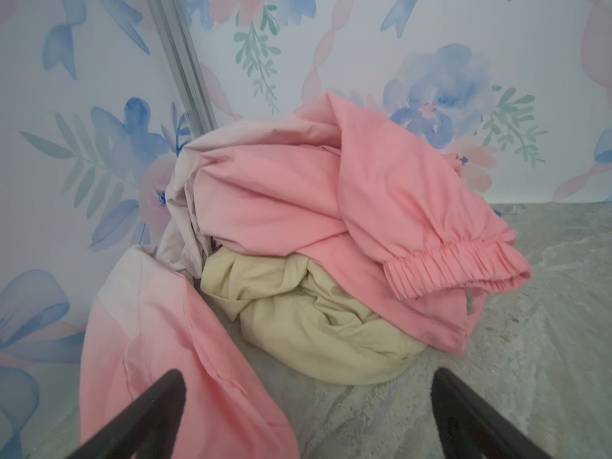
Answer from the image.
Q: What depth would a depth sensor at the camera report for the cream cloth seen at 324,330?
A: 22.5 cm
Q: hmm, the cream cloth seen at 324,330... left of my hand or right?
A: right
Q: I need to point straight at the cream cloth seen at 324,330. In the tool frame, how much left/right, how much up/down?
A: right by 1.6 cm, then down by 8.4 cm
